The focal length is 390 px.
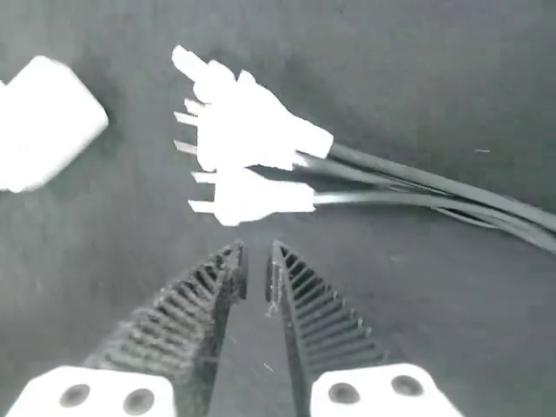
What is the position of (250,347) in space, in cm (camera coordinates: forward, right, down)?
(19.3, -1.1, 7.1)

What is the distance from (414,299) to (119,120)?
0.16 m

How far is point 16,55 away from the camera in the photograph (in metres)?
0.18

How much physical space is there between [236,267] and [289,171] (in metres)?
0.06

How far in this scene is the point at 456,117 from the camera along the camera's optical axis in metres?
0.16

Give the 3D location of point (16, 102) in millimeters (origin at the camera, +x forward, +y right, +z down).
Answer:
(163, -106, -41)

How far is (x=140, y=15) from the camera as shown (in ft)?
0.56

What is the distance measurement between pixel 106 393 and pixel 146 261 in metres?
0.12

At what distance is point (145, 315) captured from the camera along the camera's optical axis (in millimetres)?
101

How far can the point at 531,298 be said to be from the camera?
172 millimetres

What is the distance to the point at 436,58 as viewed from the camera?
159mm

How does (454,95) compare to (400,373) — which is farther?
(454,95)

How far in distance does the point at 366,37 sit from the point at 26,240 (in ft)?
0.61

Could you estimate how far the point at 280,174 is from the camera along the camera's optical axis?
0.17m

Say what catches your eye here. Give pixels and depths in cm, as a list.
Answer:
- plugs [248,148]: 15.4 cm

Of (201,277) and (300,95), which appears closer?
(201,277)

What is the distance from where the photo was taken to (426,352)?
0.18 m

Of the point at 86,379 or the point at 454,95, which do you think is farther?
the point at 454,95
